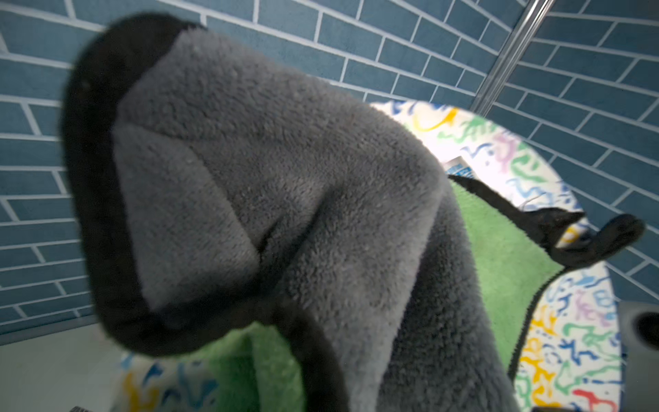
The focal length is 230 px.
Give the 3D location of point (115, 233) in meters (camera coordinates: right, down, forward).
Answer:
(-0.048, 0.003, 0.053)

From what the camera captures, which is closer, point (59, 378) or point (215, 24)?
point (215, 24)

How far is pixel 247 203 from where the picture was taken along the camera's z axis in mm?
66

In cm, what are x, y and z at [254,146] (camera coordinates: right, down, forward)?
(-1.9, -1.8, 6.2)

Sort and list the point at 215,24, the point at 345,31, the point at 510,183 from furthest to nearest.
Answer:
the point at 345,31 > the point at 215,24 > the point at 510,183

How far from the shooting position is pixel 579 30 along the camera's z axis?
0.444 metres

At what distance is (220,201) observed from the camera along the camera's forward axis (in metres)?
0.062

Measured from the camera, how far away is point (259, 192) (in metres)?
0.066

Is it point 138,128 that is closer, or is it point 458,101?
point 138,128

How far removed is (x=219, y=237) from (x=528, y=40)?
733 millimetres

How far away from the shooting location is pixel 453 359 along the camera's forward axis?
2.34 inches

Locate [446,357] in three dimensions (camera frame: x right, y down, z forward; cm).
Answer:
(3.2, 3.4, 6.0)

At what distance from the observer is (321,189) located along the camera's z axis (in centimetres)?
6.7

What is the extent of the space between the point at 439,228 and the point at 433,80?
53.2cm

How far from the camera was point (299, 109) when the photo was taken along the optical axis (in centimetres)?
6.1

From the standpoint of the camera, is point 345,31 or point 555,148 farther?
point 555,148

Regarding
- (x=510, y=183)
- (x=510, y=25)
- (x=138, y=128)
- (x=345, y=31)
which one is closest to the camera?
(x=138, y=128)

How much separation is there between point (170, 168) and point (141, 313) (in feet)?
0.110

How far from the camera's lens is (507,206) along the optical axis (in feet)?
0.443

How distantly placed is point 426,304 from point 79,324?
2.201 feet

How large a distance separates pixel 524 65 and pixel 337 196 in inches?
27.62

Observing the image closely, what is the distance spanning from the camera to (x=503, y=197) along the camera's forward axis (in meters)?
0.136

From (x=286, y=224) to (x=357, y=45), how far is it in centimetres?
40.6
